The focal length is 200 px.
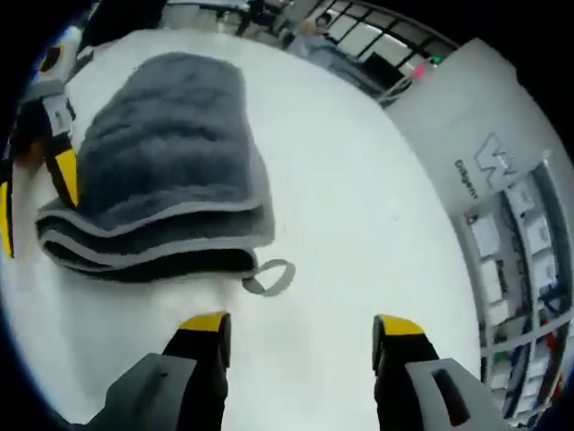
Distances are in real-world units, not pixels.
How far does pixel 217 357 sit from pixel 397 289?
0.256 m

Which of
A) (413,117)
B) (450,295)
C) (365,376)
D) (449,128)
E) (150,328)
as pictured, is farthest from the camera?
(413,117)

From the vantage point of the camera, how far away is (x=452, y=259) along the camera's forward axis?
0.441 metres

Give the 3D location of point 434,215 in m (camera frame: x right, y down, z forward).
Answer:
(0.449, -0.009, 0.482)

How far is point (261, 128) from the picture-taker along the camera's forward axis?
248mm

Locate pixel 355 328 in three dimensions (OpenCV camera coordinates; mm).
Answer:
(70, 117, 172)

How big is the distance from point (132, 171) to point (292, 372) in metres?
0.194

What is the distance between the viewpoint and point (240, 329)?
0.412 ft

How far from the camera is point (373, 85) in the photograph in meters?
2.105

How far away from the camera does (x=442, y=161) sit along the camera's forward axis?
192.9cm

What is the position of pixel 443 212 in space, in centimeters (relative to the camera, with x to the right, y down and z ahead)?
(59.9, -2.3, 58.3)

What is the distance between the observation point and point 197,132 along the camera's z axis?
146 millimetres

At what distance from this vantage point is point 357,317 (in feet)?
0.590

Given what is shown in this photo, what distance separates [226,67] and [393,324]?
0.374 m

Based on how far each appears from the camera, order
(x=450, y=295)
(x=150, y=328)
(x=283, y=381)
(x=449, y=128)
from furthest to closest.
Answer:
(x=449, y=128), (x=450, y=295), (x=283, y=381), (x=150, y=328)

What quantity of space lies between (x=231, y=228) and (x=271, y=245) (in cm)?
6.7

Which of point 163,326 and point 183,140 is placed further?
point 183,140

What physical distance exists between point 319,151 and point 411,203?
0.923ft

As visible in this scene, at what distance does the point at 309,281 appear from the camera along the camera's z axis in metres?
0.175

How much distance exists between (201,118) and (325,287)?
0.203 m

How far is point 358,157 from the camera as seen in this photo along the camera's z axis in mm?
354

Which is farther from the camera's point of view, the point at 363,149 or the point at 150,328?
the point at 363,149

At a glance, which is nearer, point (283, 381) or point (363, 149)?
point (283, 381)
